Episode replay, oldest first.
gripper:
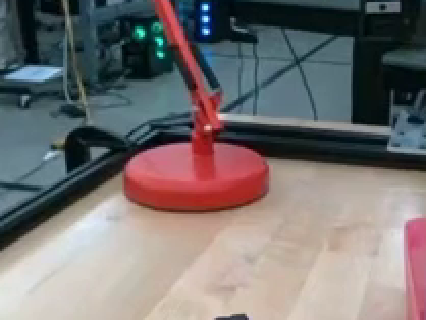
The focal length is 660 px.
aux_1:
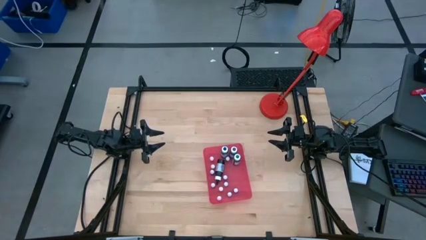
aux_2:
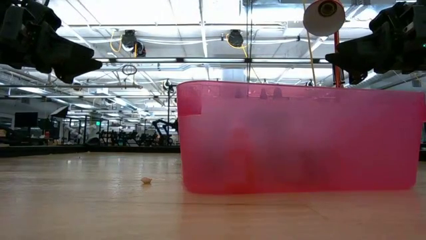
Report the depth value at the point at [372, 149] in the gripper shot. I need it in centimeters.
74.6 cm.

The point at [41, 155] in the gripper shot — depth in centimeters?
327.3 cm.

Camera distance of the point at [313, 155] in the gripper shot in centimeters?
76.9 cm.

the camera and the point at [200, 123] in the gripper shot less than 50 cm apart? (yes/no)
No.

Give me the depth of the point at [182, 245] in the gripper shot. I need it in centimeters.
57.0 cm.

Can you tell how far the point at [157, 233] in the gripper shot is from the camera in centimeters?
59.5 cm.

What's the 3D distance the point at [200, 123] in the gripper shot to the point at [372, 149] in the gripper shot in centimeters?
20.2 cm.

